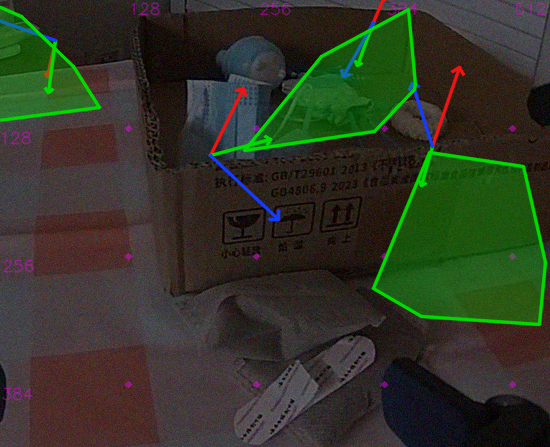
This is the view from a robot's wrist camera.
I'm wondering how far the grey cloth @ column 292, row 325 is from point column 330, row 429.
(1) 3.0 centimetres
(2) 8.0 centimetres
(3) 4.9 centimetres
(3)

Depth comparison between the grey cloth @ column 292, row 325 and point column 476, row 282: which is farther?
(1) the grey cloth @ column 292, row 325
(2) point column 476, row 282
(2)

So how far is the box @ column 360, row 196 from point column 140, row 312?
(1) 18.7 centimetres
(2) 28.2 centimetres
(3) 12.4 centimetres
(3)

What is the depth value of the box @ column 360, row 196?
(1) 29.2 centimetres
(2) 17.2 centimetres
(1)

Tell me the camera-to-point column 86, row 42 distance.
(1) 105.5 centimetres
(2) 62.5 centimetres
(1)

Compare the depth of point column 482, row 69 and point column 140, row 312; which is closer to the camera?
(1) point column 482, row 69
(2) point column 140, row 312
(2)

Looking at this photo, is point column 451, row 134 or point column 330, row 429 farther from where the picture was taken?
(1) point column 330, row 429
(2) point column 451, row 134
(2)

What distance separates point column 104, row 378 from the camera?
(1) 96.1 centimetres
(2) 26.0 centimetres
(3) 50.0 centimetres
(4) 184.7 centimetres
(2)

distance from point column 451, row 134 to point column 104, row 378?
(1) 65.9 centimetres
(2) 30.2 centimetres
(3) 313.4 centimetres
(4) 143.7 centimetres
(2)

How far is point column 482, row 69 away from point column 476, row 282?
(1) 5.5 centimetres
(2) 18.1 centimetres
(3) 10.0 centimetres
(2)

